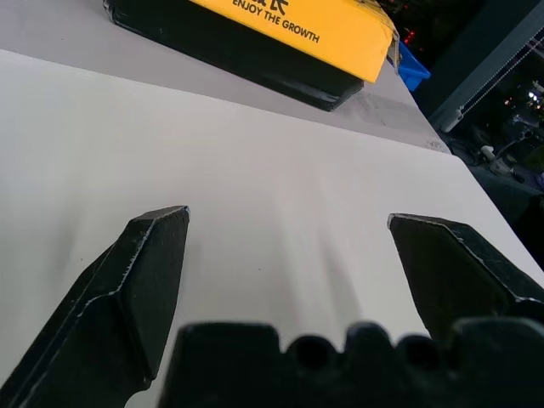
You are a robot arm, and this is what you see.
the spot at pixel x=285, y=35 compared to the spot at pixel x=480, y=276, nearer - The spot at pixel x=480, y=276
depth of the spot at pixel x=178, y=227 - 93 mm
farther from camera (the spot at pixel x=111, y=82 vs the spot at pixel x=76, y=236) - The spot at pixel x=111, y=82
